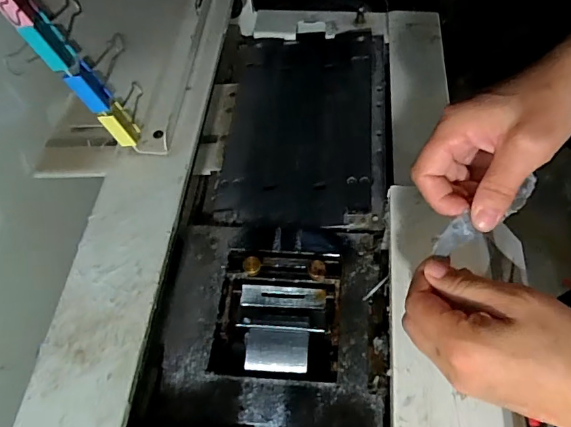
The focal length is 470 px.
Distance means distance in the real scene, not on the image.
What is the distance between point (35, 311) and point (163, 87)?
493 millimetres

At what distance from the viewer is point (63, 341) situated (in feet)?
1.214

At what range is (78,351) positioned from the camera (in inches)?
14.40

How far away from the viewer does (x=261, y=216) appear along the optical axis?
548mm

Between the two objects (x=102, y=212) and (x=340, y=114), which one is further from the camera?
(x=340, y=114)

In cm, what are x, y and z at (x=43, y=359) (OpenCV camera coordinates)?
(-18.3, 11.1, 36.5)

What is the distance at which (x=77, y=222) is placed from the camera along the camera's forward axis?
81.0cm

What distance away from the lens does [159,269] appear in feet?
1.334

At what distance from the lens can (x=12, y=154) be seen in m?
0.726

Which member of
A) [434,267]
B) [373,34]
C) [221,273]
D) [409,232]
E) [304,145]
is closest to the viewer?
[434,267]

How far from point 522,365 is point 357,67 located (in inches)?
20.47

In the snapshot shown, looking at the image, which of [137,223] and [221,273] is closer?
[137,223]

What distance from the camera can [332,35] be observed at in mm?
712

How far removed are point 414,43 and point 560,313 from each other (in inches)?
21.67

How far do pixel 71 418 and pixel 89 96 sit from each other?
256 mm

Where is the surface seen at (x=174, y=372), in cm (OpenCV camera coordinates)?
(-10.6, 15.3, 45.4)

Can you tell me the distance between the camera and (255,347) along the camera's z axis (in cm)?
45.8

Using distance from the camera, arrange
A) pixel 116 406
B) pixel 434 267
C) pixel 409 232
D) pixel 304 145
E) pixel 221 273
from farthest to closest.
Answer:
pixel 304 145
pixel 221 273
pixel 409 232
pixel 116 406
pixel 434 267

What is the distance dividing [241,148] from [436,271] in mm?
389

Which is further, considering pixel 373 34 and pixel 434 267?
pixel 373 34

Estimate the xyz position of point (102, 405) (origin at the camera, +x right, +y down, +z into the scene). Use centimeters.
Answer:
(-13.3, 14.0, 34.7)

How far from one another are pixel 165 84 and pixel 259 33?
283mm

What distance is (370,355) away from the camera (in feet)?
1.470
